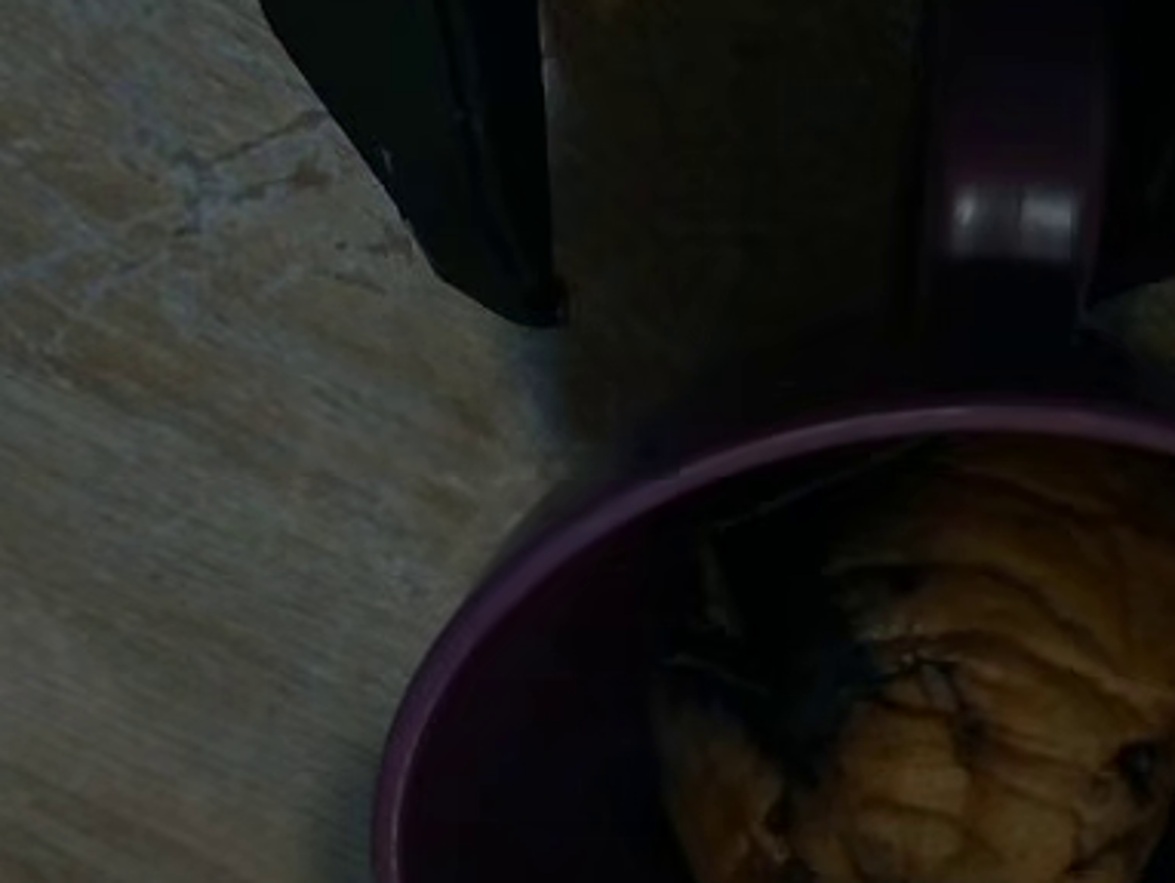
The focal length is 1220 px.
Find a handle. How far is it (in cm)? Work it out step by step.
Pixel: (1019, 75)
Endpoints: (924, 157), (1106, 166)
Span in pixels = √((1106 - 924)² + (166 - 157)²) = 182 px
Real span ≈ 1.2 cm
Distance from the camera = focal length × real span / span in pixels = 1220 × 1.2 / 182 = 8.0 cm
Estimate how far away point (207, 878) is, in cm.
23.3
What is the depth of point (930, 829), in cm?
11.3
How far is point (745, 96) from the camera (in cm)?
15.2
